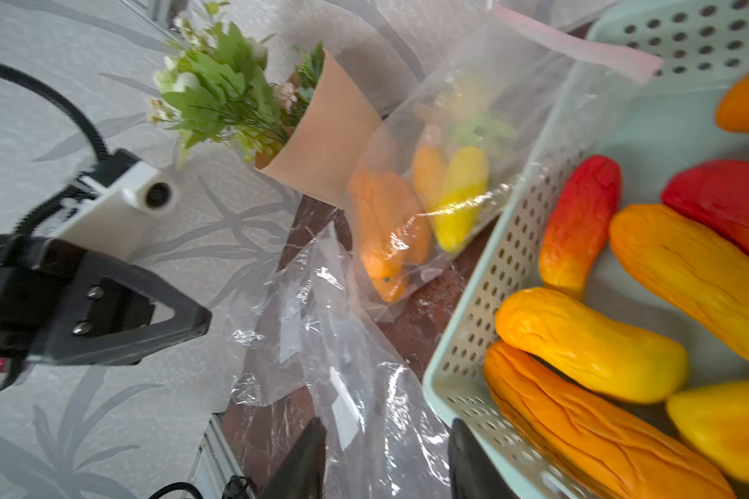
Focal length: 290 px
| side shift to align with the basket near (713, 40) | right 24.1 cm |
| vertical aim offset for the basket, gripper frame | up 12.8 cm |
